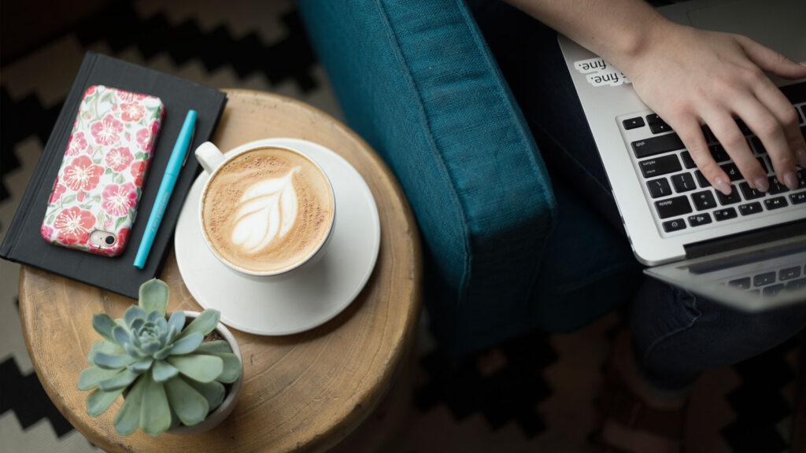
Q: Check whether the smartphone @ (102,170) measures more than 30 millimeters from side to side.
[a] No
[b] Yes
A: b
Q: What is the true length of the smartphone @ (102,170), not its size in pixels?
[a] 391 millimeters
[b] 133 millimeters
[c] 228 millimeters
A: b
Q: What's the actual width across the white ceramic mug @ (212,171)?
[a] 175 millimeters
[b] 299 millimeters
[c] 102 millimeters
[d] 513 millimeters
A: c
Q: How wide is the coffee cup @ (264,209), for grasping purposes?
[a] 101 millimeters
[b] 59 millimeters
A: a
Q: check: width of the white saucer @ (293,289) < 82 millimeters?
[a] Yes
[b] No
A: b
Q: For a two-finger grasp, how wide is the teal pen @ (167,188)?
A: 10 millimeters
Q: Depth to the white ceramic mug @ (212,171), please.
[a] 266 millimeters
[b] 561 millimeters
[c] 386 millimeters
[d] 183 millimeters
A: b
Q: Tell me the actual length of the teal pen @ (167,188).
[a] 572 millimeters
[b] 64 millimeters
[c] 276 millimeters
[d] 133 millimeters
A: d
